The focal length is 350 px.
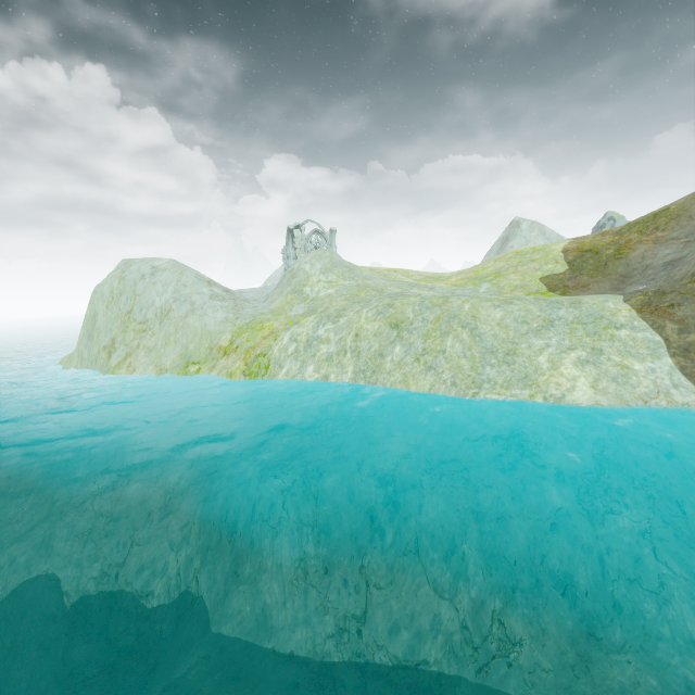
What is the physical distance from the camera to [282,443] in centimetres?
1578

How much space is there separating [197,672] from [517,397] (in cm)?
1361

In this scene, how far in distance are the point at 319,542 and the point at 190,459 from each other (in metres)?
8.90

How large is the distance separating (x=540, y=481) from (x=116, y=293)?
3089 centimetres

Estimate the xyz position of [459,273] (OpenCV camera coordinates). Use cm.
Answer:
(968, -641, 2992)

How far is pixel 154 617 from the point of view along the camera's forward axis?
44.5ft

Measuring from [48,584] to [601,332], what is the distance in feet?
81.1

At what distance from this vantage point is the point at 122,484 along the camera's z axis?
1744cm

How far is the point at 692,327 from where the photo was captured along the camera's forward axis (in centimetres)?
1305

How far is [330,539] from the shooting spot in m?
12.0

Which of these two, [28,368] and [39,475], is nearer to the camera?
[39,475]

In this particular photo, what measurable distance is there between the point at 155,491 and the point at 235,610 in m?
7.82

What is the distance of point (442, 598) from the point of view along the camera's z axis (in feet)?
34.2

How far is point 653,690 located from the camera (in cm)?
756

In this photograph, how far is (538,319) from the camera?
51.4 feet

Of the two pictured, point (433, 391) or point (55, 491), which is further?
point (55, 491)

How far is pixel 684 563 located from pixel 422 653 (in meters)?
7.30

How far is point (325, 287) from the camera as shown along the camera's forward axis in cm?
2470

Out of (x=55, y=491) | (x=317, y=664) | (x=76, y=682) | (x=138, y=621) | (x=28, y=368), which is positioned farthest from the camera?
(x=28, y=368)

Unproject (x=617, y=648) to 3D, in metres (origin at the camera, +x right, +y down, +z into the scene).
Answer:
(6.41, 7.15, 8.25)

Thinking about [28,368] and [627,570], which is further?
[28,368]

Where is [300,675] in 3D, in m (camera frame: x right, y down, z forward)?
(-1.33, 9.22, 9.75)

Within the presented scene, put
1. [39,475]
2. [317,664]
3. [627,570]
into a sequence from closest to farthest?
[627,570] < [317,664] < [39,475]
